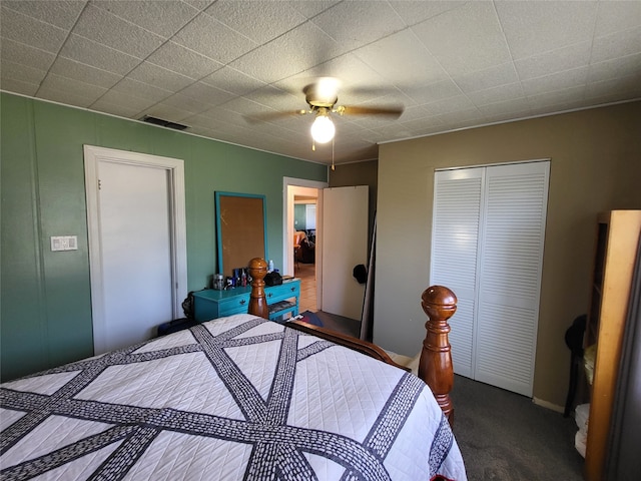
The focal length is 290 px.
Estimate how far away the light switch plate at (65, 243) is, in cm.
214.3
